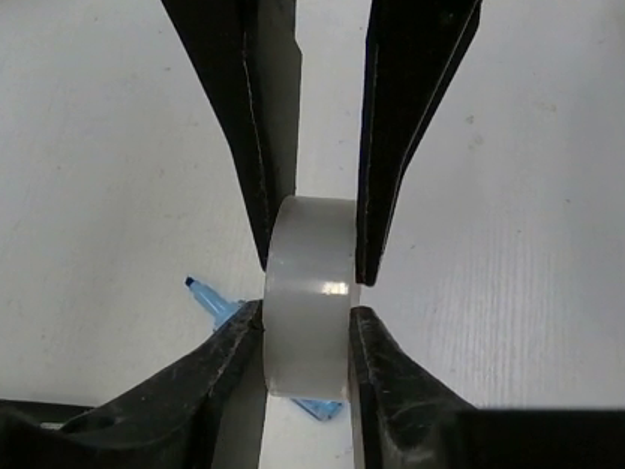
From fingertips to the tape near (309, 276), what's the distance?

1.8 cm.

